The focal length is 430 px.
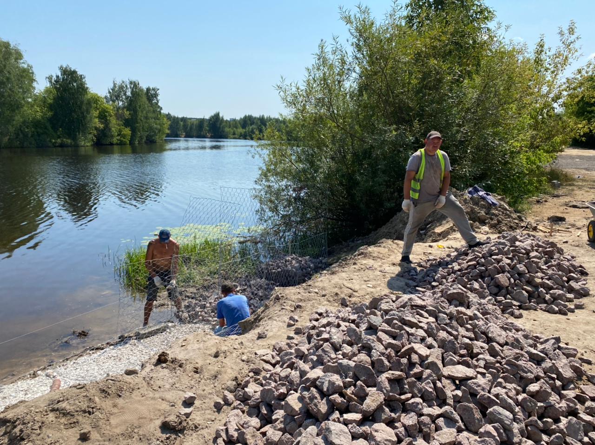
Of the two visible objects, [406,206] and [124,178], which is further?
[124,178]

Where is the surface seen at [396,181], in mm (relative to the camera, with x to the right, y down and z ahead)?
(2427, -1011, 10609)

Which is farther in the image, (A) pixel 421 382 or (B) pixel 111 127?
(B) pixel 111 127

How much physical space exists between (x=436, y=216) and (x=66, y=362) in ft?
25.3

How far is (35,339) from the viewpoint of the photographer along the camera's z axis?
8.10m

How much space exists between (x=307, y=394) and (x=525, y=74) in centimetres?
1345

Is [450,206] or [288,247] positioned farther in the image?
[288,247]

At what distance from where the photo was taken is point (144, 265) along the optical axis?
37.3 ft

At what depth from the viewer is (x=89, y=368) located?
6.17 meters

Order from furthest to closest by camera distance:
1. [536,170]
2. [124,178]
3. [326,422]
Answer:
[124,178], [536,170], [326,422]

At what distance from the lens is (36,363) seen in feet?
23.8

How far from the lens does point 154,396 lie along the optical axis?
12.6ft

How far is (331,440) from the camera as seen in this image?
2.81m

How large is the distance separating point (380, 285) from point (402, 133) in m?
5.23

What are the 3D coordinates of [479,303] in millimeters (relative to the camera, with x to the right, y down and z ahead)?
(2037, 900, 4820)

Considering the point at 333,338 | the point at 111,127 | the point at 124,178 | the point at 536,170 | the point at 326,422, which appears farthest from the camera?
the point at 111,127

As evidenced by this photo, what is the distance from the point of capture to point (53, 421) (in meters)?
3.49

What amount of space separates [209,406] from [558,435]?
271 cm

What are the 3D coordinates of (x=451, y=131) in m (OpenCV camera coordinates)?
(3.72, -2.20, 10.47)

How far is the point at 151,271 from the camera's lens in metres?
8.11

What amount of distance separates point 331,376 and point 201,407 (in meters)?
1.23

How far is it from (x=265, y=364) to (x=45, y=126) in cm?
6358

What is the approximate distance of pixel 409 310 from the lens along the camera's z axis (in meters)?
4.21
